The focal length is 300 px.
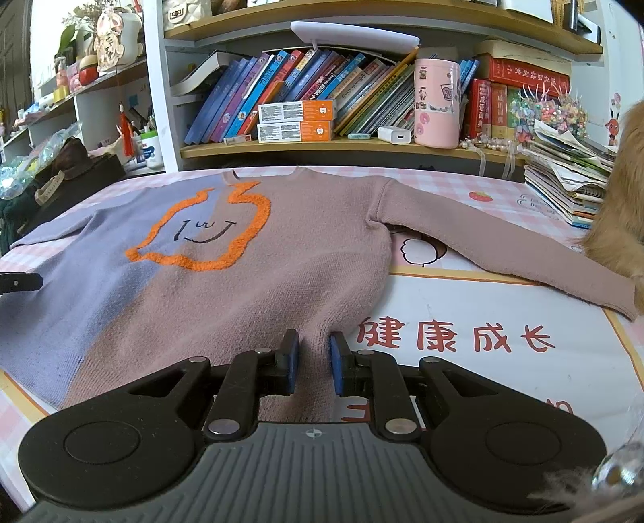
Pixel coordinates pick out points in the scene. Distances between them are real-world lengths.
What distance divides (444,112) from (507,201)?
190mm

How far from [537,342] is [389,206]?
0.187 metres

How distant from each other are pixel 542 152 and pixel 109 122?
1.163 metres

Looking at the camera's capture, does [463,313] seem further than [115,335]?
Yes

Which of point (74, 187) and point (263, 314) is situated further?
point (74, 187)

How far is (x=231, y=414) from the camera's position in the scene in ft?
0.195

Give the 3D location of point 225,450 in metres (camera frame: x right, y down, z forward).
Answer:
(-0.017, 0.035, 0.049)

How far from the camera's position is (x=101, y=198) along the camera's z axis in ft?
1.706

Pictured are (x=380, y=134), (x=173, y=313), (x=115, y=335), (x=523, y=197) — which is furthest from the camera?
(x=380, y=134)

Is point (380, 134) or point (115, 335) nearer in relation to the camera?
point (115, 335)

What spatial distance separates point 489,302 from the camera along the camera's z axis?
0.191 meters

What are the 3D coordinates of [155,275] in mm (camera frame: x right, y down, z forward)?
(-133, 6, 232)

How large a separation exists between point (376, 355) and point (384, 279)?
132mm

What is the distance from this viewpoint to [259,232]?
281 mm

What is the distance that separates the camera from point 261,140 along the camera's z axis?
556 millimetres

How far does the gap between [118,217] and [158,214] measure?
0.212 ft

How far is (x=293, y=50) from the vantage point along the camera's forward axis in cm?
49.3

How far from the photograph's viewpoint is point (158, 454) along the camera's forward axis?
4.4 centimetres

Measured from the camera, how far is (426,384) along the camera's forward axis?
0.247 feet

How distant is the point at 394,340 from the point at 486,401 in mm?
114

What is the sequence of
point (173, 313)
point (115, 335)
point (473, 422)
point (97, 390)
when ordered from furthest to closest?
point (173, 313), point (115, 335), point (97, 390), point (473, 422)

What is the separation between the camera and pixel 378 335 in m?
0.177

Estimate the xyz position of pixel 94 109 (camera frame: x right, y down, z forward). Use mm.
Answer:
(-695, -511, 677)
